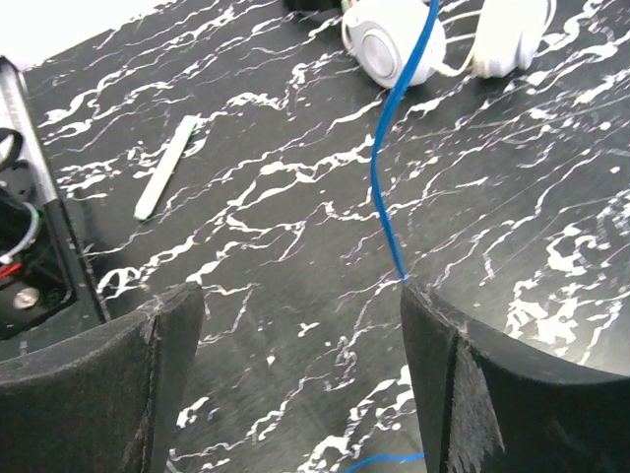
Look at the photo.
Operator: How far forward until the jaws are level with the white headset @ (383, 24)? Use m. Reply in plain English.
Robot: The along-axis distance from the fingertips to the white headset @ (383, 24) works out to 0.303 m.
Operator: can u tell if the white headset @ (383, 24) is left or right of gripper
Reply in plain English.
Robot: To grasp the white headset @ (383, 24), the jaws have to slide right.
